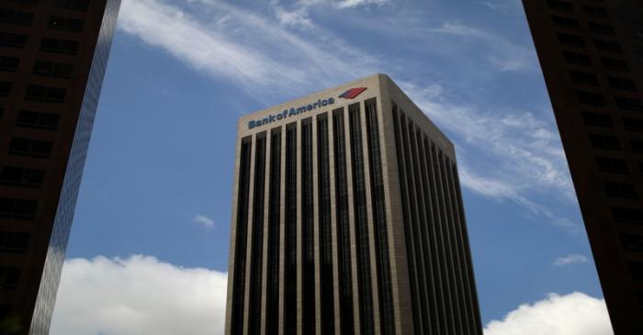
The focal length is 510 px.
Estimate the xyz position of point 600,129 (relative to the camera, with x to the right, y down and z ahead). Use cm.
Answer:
(3761, -508, 6856)

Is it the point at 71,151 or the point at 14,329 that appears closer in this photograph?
the point at 14,329

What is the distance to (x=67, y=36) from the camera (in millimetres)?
71375

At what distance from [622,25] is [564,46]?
26.9ft

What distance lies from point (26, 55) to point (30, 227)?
24.7 meters

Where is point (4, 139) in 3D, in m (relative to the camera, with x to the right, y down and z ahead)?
(-39.83, -3.57, 63.78)

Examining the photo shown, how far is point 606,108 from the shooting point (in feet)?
230

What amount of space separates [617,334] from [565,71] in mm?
36907

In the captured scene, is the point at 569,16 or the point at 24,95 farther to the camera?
the point at 569,16

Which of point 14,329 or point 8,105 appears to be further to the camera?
point 8,105

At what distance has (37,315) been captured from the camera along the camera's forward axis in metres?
62.5

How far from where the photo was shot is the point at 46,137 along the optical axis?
214ft

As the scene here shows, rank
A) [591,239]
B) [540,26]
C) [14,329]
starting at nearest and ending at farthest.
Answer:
1. [14,329]
2. [591,239]
3. [540,26]

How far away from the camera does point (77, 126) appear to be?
68.0 metres

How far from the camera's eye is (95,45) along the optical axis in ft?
235

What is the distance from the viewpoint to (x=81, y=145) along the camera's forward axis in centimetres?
7931

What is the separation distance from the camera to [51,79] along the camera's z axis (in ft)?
224

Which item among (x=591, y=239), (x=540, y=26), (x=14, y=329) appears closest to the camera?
(x=14, y=329)

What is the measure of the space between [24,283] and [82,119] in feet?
81.9

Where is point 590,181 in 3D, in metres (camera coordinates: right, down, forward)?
(34.10, 1.75, 64.50)

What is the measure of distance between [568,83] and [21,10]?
78.0m

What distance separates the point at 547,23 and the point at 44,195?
2936 inches

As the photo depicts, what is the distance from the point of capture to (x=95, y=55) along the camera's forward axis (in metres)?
74.1
